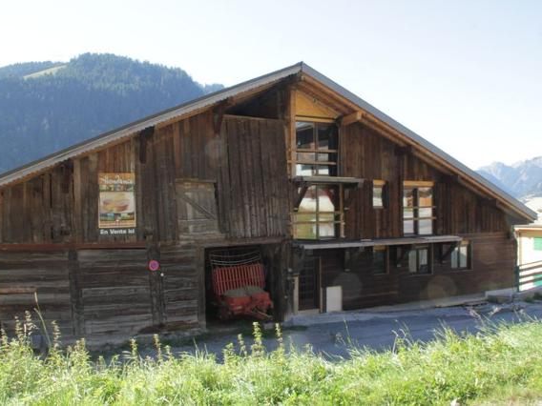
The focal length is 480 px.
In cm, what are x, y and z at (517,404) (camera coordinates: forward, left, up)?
(634, -324, -265)

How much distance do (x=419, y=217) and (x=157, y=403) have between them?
16281 mm

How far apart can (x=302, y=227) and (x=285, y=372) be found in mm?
10470

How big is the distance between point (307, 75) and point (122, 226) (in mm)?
8007

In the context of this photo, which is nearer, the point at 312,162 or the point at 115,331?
the point at 115,331

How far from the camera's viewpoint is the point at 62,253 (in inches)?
548

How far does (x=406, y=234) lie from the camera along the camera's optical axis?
66.3 ft

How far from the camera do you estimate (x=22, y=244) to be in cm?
1346

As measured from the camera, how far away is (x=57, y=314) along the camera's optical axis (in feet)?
45.3

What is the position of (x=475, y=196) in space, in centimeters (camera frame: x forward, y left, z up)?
(2211, -938, 29)

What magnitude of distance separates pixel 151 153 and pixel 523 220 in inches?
696

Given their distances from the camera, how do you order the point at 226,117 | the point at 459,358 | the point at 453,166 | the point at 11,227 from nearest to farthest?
the point at 459,358 → the point at 11,227 → the point at 226,117 → the point at 453,166

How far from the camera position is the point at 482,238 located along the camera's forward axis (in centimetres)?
2260

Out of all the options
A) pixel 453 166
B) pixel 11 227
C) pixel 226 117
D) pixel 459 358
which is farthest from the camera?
pixel 453 166

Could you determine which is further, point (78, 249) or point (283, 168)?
point (283, 168)

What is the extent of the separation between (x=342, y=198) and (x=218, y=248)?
5.42 meters

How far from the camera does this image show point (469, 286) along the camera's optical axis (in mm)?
22465

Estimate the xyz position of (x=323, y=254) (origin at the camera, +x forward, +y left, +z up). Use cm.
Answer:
(1891, -208, -204)

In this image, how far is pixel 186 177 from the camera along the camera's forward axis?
15440 millimetres

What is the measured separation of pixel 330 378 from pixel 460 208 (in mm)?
16248

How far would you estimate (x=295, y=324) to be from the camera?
17.1 metres

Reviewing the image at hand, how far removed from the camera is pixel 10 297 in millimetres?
13380

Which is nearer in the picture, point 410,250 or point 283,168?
point 283,168
